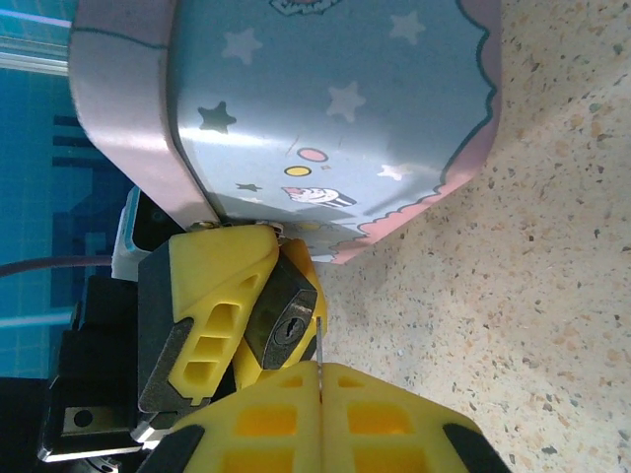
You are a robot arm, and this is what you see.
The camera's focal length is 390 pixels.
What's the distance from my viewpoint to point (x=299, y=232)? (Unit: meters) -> ~0.125 meters
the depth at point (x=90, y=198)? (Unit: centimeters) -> ~73.1 centimeters
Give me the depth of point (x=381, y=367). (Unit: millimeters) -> ~226 millimeters
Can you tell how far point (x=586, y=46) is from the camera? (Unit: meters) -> ~0.116 meters
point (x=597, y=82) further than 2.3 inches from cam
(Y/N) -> Y
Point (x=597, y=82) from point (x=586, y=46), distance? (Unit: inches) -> ~0.5 inches
